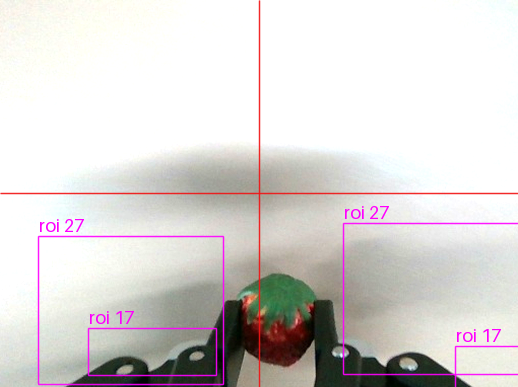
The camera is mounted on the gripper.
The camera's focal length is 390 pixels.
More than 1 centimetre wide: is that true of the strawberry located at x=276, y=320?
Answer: yes
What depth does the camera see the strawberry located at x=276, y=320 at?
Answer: Close to 13.8 centimetres.
